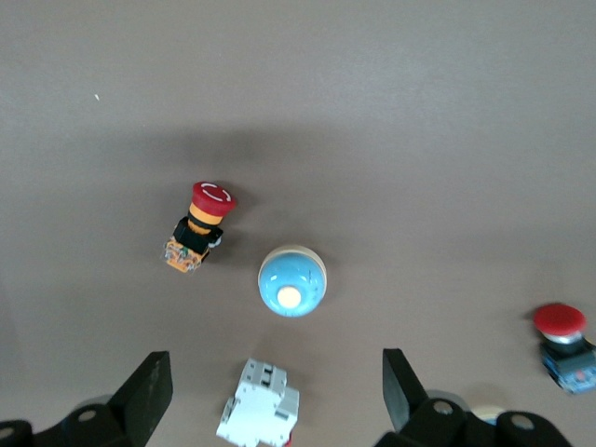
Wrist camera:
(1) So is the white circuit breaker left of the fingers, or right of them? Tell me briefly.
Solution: Left, that's it.
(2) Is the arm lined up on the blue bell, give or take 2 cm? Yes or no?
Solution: yes
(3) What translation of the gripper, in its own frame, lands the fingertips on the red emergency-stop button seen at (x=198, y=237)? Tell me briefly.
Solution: Looks like 7.4 cm left, 3.1 cm up and 15.0 cm forward.
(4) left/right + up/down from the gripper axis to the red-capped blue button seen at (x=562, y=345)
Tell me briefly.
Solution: Move 24.6 cm right and 6.5 cm down.
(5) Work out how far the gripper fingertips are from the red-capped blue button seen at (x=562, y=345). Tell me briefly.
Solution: Distance is 29.3 cm.
